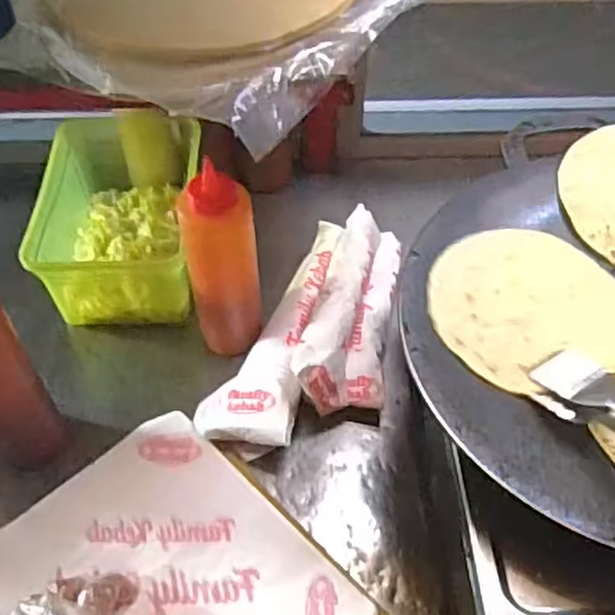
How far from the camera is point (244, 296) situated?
619 mm

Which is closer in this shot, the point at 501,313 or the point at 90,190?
the point at 501,313

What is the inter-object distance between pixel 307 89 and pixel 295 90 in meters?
0.01

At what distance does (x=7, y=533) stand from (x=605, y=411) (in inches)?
18.08

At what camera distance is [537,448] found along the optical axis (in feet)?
1.42

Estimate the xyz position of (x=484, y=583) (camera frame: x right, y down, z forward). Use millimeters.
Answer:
(107, 168, 424)

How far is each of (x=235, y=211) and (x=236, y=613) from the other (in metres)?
0.31

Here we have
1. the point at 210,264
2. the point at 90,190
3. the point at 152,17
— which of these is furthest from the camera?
the point at 90,190

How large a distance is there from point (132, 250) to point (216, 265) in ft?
0.57

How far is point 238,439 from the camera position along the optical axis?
590mm

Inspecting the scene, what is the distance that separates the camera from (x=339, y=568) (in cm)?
53.7

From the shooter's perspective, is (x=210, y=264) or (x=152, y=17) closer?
(x=152, y=17)

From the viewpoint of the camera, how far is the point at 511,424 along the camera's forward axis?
0.44 metres

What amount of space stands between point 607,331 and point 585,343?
0.068 ft

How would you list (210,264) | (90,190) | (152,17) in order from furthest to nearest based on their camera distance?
(90,190), (210,264), (152,17)

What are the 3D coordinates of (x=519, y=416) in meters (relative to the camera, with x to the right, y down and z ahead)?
(0.134, 0.070, 0.446)

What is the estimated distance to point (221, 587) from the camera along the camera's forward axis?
53.2 cm

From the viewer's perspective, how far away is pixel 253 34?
1.469ft

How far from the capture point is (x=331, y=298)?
619 millimetres

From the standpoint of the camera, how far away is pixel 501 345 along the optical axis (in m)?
0.48

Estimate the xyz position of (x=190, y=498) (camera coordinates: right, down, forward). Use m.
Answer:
(-0.098, 0.160, 0.577)

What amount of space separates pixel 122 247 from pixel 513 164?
1.256ft
